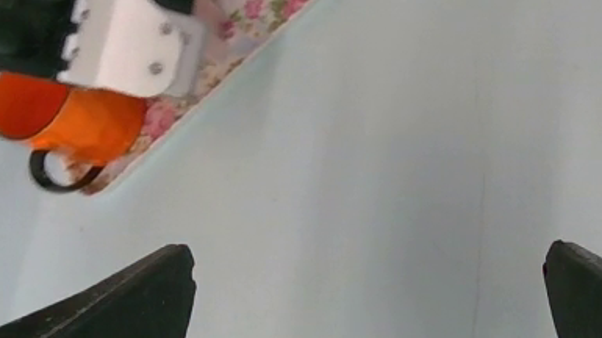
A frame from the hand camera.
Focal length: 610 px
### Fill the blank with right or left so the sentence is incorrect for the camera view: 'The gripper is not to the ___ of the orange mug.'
right

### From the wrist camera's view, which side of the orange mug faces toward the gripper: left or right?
right

